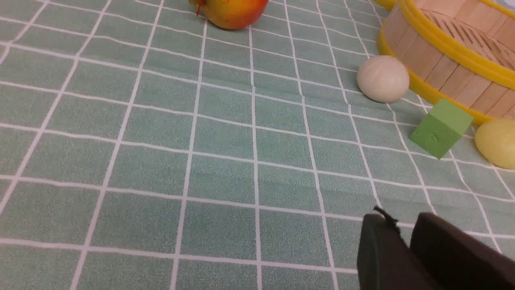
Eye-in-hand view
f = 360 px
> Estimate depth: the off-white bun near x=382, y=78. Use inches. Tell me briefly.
The range from the camera to the off-white bun near x=382, y=78 is 14 in.
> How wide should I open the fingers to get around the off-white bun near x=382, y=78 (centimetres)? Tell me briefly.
The real width of the off-white bun near x=382, y=78 is roughly 5 cm.
